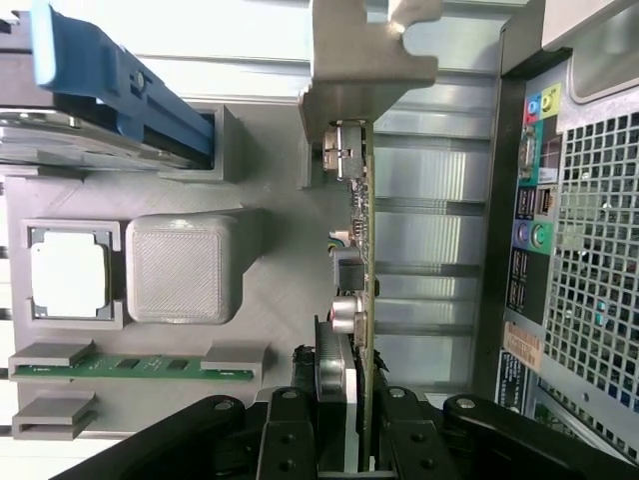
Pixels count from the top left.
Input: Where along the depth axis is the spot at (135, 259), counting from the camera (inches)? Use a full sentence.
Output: Relative to the camera, the spot at (135, 259) sits at a depth of 4.0 inches.
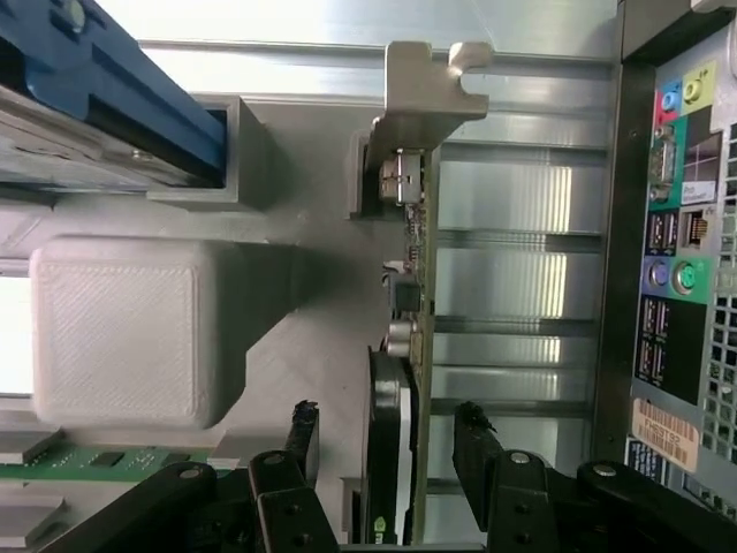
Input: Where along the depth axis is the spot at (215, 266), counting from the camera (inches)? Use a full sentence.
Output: Relative to the camera, the spot at (215, 266) sits at a depth of 2.6 inches.
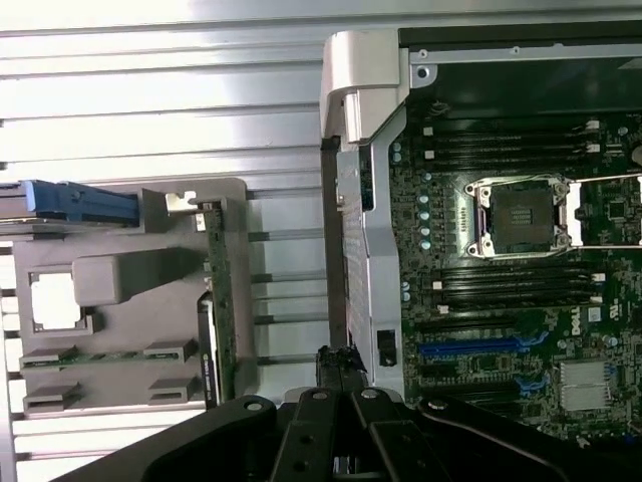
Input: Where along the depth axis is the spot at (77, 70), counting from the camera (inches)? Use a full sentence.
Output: Relative to the camera, the spot at (77, 70) sits at a depth of 14.5 inches.
